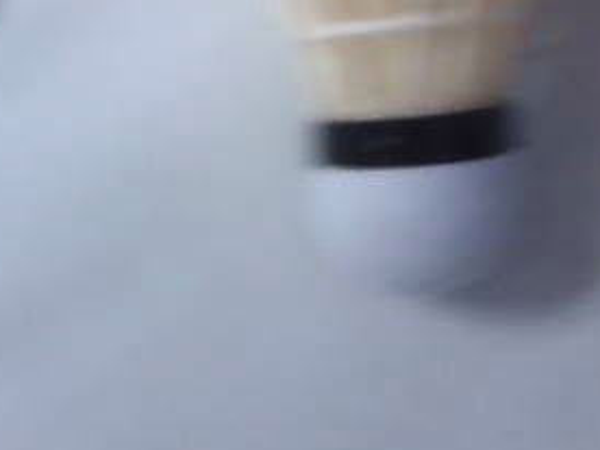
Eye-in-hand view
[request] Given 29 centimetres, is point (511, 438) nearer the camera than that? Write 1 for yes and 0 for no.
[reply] 1
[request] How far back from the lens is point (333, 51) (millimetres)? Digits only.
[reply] 122
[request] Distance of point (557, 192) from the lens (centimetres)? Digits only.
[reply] 14.8
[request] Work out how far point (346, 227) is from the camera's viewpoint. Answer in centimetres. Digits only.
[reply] 12.8
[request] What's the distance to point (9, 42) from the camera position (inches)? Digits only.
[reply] 5.8
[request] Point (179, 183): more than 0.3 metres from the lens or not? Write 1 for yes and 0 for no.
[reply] 0
